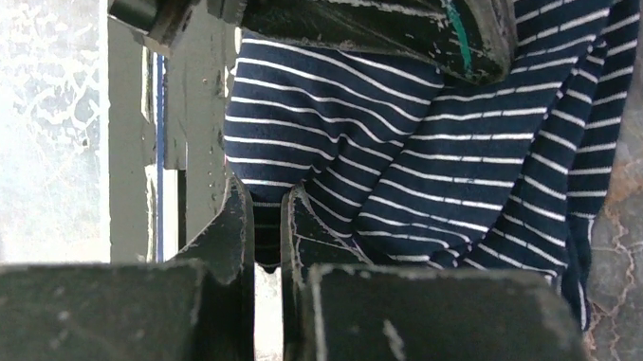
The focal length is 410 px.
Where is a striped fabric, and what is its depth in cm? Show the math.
Location: (452, 171)
Edges: (234, 85), (613, 152)
Apparent size = √((613 − 234)² + (152 − 85)²) = 385 px
Actual size ≈ 11.3 cm
Depth = focal length × actual size ÷ apparent size = 410 × 11.3 ÷ 385 = 12.0 cm
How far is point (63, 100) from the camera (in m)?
0.307
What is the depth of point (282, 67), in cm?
13.5
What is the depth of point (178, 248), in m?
0.231
